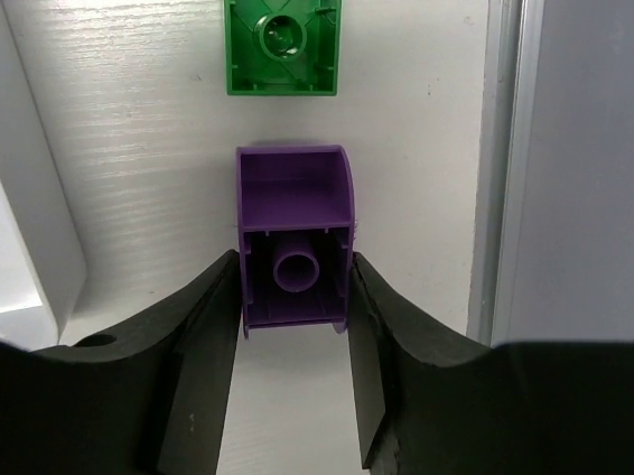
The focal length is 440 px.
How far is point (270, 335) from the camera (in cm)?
18.4
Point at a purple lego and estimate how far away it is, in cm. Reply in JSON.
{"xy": [295, 189], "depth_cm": 13.7}
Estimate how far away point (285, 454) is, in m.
0.212
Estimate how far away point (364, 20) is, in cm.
14.5
